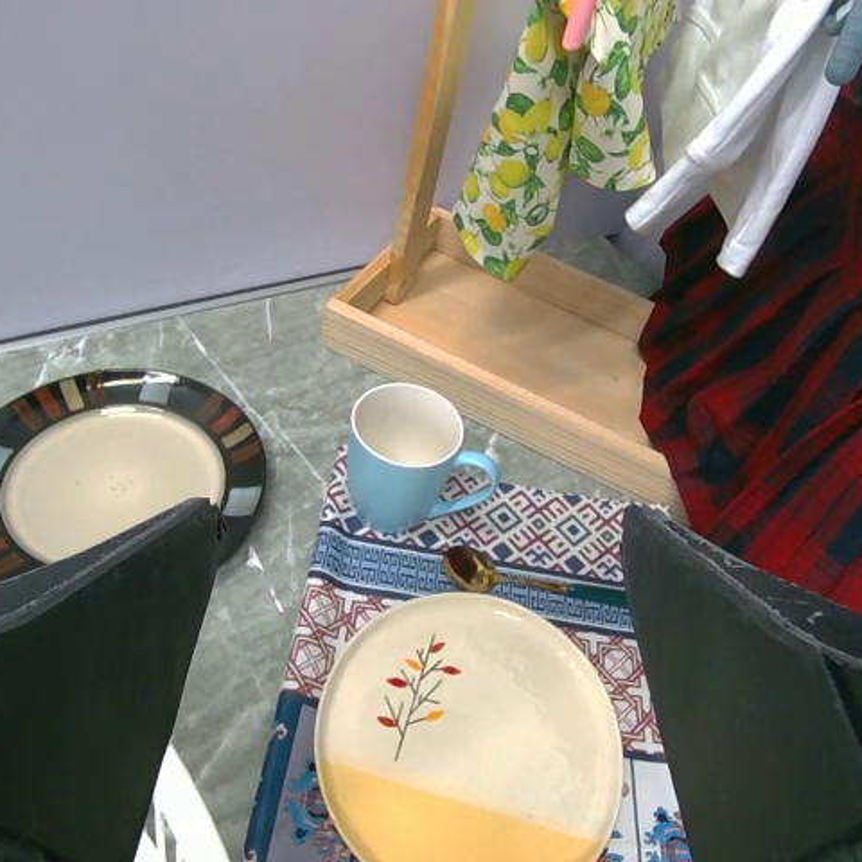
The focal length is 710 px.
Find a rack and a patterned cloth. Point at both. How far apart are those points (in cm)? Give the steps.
Rack: at (534, 358), depth: about 75.3 cm
Patterned cloth: at (570, 106), depth: about 44.5 cm
Offset across the image: about 12.8 cm
Depth offset = 75.3 - 44.5 = 30.8 cm
Straight-line distance = sqrt(offset across the image^2 + depth offset^2) = sqrt(12.8^2 + 30.8^2) = 33.4 cm
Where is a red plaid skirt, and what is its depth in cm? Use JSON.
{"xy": [834, 404], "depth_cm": 47.1}
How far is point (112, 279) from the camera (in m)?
0.657
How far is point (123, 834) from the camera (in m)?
0.107
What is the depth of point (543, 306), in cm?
81.6
